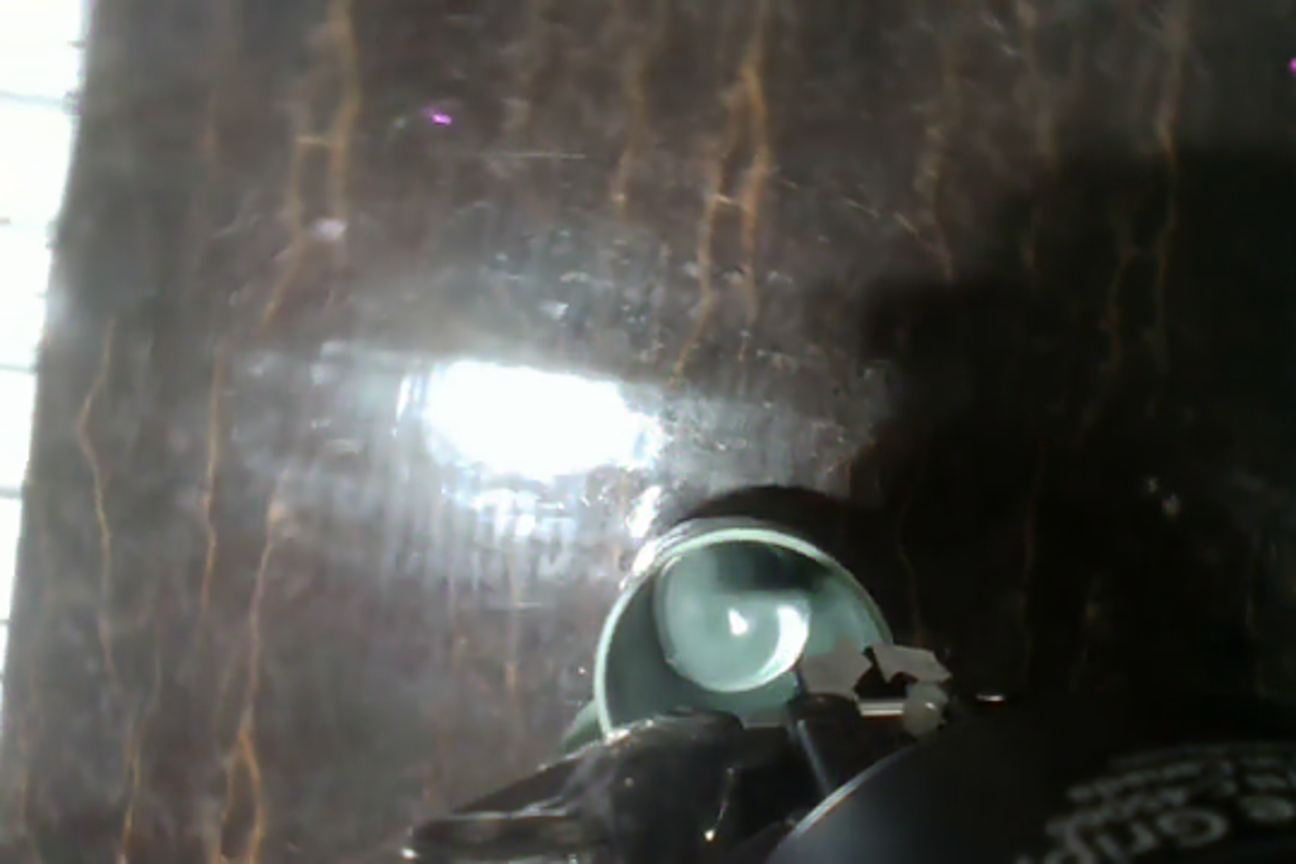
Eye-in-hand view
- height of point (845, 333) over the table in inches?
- 0.0 inches.
